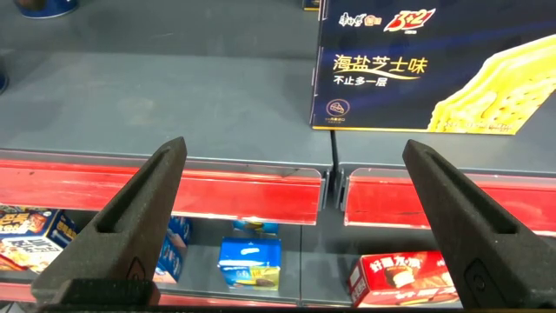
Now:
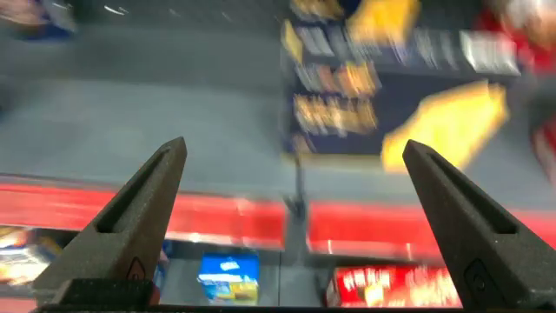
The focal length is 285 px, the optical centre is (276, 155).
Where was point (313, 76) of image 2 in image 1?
[359, 29]
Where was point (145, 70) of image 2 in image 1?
[156, 42]
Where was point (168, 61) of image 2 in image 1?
[181, 32]
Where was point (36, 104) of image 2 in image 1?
[41, 81]
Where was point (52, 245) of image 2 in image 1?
[69, 231]
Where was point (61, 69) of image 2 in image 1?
[67, 43]
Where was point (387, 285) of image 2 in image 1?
[416, 270]
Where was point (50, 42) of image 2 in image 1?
[55, 16]
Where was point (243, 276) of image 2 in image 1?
[265, 263]
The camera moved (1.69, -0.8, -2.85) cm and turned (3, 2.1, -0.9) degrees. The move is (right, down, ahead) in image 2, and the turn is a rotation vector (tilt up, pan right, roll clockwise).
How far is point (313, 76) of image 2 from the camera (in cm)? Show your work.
Same point in image 1: (359, 29)
Lens distortion: small
Without the rotation = (359, 29) rotated by (-3, -2.1, 0.9) degrees = (348, 49)
Shift in x = 348 - 313 = 35 px
Pixels from centre = 348 - 276 = 72 px
Depth = (focal length * move right - pixels from centre * move ahead) / shift = (285 * 1.69 - 72 * (-2.85)) / 35 = (481.65 - (-205.2)) / 35 = 686.85 / 35 = 19.6 cm
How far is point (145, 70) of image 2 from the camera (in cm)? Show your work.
Same point in image 1: (156, 42)
Lens distortion: small
Without the rotation = (156, 42) rotated by (-3, -2.1, 0.9) degrees = (148, 55)
Shift in y = 55 - 70 = -15 px
Pixels from centre = 55 - 155 = -100 px
Depth = (focal length * move down - pixels from centre * move ahead) / shift = (285 * (-0.8) - (-100) * (-2.85)) / (-15) = (-228 - 285) / (-15) = -513 / (-15) = 34.2 cm
